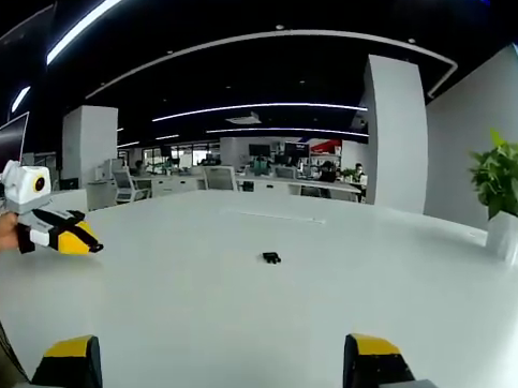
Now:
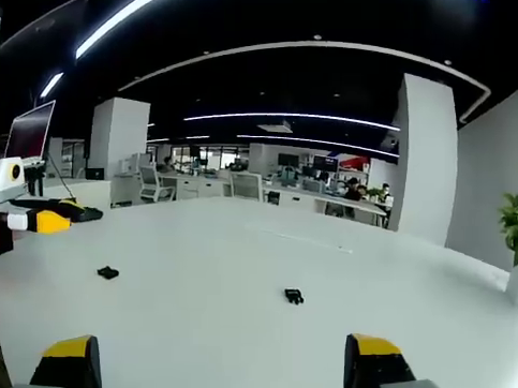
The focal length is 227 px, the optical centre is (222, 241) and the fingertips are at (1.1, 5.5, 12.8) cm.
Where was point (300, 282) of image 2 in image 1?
[278, 248]
